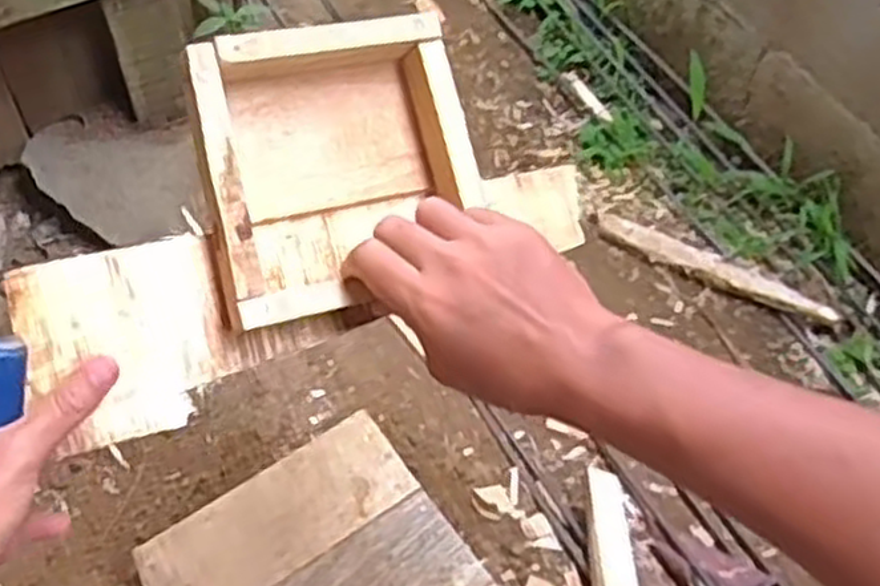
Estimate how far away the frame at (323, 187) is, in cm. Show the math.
Opposite edges: (310, 26), (358, 305)
Real size ≈ 15.8 cm
Apparent size = √((358 − 310)² + (305 − 26)²) = 283 px
Focal length ≈ 940 px
Distance from the camera = focal length × real size / apparent size = 940 × 15.8 / 283 = 52.5 cm
